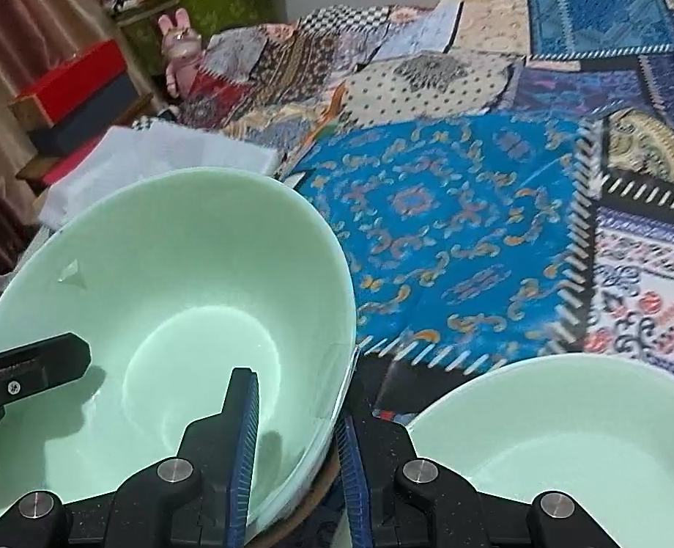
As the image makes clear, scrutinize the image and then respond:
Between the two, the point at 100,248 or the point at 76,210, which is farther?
the point at 76,210

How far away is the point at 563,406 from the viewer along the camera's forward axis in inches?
7.02

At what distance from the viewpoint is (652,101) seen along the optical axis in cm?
43.3

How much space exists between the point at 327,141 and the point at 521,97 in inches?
10.01

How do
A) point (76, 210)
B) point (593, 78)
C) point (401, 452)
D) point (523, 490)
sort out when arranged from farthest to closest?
point (76, 210) > point (593, 78) > point (523, 490) > point (401, 452)

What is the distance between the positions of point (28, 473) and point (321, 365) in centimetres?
11.7

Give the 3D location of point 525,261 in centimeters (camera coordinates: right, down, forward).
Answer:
(11.5, -0.8, 26.0)

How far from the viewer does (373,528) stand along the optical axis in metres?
0.069

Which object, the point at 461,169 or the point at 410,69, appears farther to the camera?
the point at 410,69

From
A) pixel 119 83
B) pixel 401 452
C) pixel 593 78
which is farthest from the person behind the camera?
pixel 119 83

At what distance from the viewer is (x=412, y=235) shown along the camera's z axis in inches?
12.15

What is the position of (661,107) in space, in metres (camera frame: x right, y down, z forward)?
(0.398, -0.197, 0.417)

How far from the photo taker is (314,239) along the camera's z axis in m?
0.137

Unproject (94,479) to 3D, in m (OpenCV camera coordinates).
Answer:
(-0.089, 0.078, 0.140)

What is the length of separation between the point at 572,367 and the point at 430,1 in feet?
5.317

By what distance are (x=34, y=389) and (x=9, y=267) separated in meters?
1.691

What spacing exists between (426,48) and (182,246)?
2.077 ft

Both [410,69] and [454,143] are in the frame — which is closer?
[454,143]

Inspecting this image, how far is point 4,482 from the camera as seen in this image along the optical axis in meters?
0.116

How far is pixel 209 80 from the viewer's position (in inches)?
36.74

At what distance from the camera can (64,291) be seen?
0.165 m

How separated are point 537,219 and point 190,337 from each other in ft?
0.747

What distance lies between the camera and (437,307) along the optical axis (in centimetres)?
25.9
